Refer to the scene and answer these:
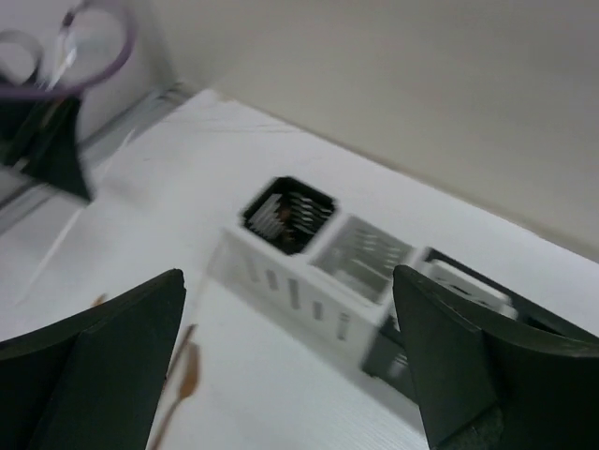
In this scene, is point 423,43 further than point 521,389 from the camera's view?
Yes

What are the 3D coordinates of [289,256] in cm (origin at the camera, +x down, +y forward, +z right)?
(2.8, 36.4, -1.1)

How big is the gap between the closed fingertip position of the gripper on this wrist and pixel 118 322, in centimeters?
6.9

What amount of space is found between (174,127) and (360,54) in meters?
0.37

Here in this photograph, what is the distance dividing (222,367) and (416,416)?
0.725 ft

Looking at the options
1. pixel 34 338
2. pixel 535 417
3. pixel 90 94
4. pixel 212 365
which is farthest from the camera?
pixel 90 94

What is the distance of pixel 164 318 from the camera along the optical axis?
4.95 inches

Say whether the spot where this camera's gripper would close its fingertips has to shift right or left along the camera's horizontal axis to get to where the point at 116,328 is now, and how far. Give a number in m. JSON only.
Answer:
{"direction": "left", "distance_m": 0.042}

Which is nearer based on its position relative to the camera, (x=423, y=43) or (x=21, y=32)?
(x=423, y=43)

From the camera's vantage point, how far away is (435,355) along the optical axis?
0.334 feet

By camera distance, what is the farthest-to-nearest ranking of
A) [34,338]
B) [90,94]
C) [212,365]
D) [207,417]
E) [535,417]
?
[90,94] > [212,365] > [207,417] > [34,338] > [535,417]

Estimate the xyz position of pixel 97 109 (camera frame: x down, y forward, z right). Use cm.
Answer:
(-24.5, 76.0, -42.2)

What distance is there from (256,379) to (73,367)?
0.37 metres

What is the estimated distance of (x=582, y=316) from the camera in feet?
1.48

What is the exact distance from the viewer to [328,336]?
1.383 feet

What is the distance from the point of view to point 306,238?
1.607 feet

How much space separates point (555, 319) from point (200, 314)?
0.38 meters

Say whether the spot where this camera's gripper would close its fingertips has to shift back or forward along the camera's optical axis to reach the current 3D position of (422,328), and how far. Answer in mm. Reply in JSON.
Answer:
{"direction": "back", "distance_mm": 36}

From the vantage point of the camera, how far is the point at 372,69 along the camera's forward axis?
1.644 ft

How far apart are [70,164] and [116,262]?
177mm

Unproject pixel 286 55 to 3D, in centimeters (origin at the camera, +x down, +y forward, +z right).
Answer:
(-26.6, 57.0, -2.2)

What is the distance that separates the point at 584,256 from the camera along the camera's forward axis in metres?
0.51

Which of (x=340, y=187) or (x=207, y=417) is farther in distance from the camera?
(x=340, y=187)

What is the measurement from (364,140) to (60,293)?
0.50 meters

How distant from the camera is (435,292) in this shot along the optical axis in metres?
0.11

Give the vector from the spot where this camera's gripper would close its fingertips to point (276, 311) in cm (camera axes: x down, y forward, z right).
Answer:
(8.7, 31.7, -2.6)

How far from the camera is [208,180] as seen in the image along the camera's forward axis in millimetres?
603
